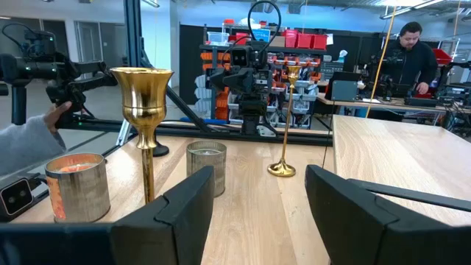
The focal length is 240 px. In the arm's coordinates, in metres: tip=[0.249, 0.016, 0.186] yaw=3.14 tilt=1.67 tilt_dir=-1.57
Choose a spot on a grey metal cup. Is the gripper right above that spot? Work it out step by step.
Grey metal cup: at (79, 196)
Going straight down, the gripper lands: below the image
Offset right in the image ≈ -0.233 m
Offset up in the image ≈ 0.209 m
Image right, in the arm's axes = (cos(yaw), sin(yaw)) = (cos(3.14), sin(3.14)) = (-1.000, 0.002)
Image up, in the arm's axes = (-sin(yaw), cos(yaw)) = (-0.002, -1.000)
Move = offset right × image right + offset up × image up = -0.233 × (-1.000, 0.002) + 0.209 × (-0.002, -1.000) = (0.233, -0.209) m
New position = tip + move = (0.249, 0.016) + (0.233, -0.209) = (0.482, -0.193) m
Length of the move = √(0.233² + (-0.209)²) = 0.313 m
Lined up (within 0.02 m)? 0.313 ≥ 0.02, so no
